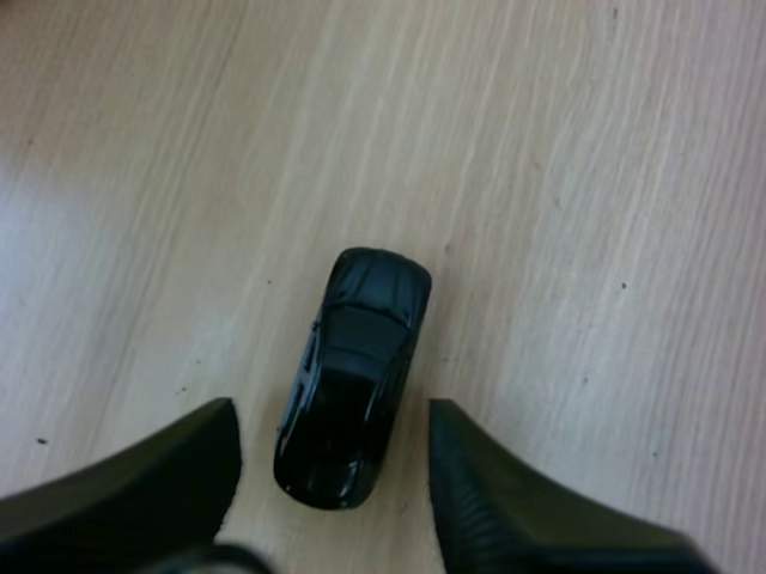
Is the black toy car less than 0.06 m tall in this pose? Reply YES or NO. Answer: YES
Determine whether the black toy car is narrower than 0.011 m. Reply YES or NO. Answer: NO
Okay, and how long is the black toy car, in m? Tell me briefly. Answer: About 0.068 m.
